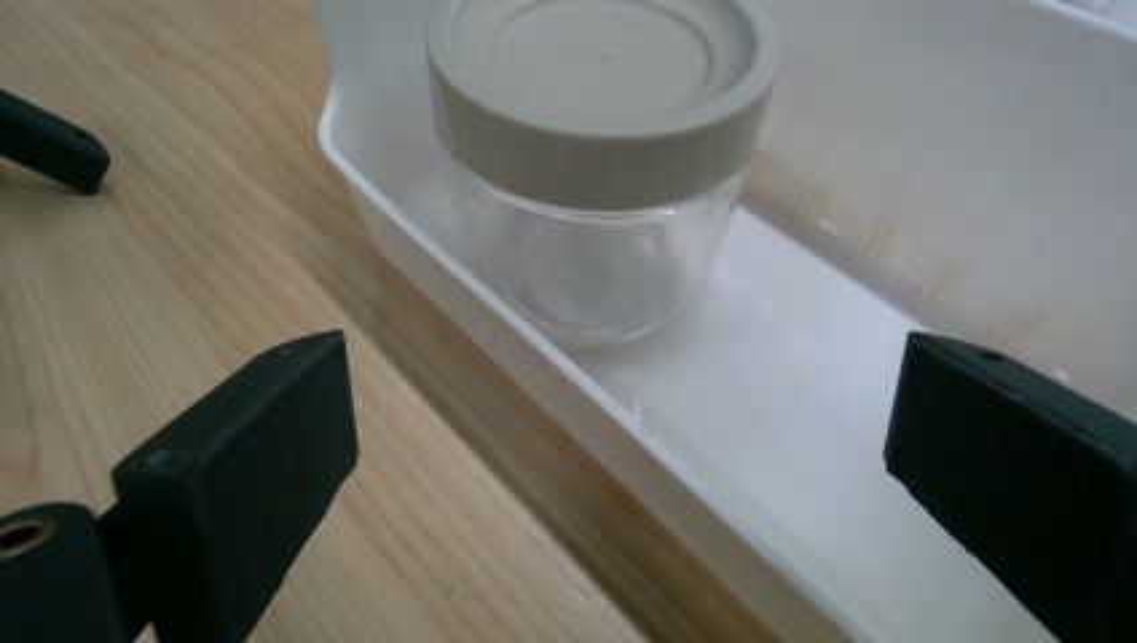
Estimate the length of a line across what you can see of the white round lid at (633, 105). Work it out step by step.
Real size ≈ 6.7 cm
Opposite edges: (435, 105), (762, 105)
Size in pixels = 762 - 435 = 327 px
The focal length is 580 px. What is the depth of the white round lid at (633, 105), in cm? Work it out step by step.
Distance = focal length × real size / size in pixels = 580 × 6.7 / 327 = 11.9 cm
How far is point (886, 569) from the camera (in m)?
0.15
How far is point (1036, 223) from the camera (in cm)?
16.4
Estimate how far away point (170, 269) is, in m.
0.20
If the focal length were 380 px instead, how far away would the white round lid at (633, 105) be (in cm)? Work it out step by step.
Distance = focal length × real size / size in pixels = 380 × 6.7 / 327 = 7.8 cm
